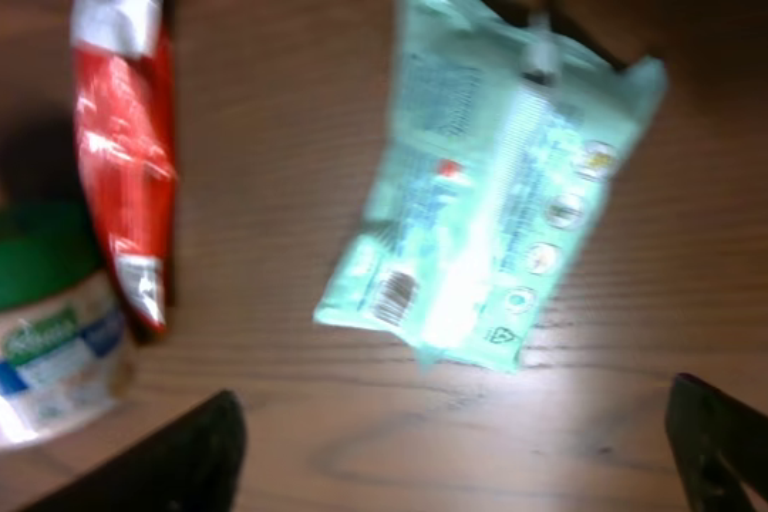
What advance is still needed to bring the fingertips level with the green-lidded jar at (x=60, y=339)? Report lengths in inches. Depth-wise, along the approach, the green-lidded jar at (x=60, y=339) lies in front of the fingers by 2.9 in.
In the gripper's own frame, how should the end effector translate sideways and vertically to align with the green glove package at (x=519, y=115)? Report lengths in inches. The alignment correction needed for the green glove package at (x=519, y=115) in gripper coordinates is 0.9 in to the right and 2.0 in up.
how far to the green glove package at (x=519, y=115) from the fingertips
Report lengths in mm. The green glove package at (x=519, y=115) sits 87 mm from the gripper's fingertips.
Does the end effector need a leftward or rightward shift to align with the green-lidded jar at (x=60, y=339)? In the photo, the green-lidded jar at (x=60, y=339) is found to the left of the gripper.
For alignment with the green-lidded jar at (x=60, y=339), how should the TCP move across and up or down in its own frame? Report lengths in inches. The in-plane displacement from the gripper axis to the green-lidded jar at (x=60, y=339) amounts to 5.8 in to the left and 1.2 in down.
